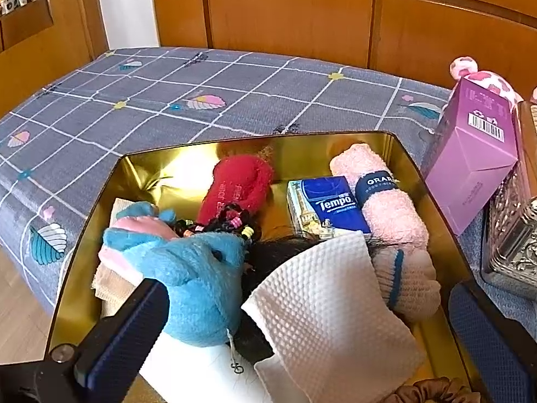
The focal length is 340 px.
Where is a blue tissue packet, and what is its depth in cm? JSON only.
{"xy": [325, 209], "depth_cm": 26.3}
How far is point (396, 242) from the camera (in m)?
0.232
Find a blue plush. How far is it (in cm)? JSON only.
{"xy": [200, 268], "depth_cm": 15.9}
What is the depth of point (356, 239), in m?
0.190
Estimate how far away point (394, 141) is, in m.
0.309
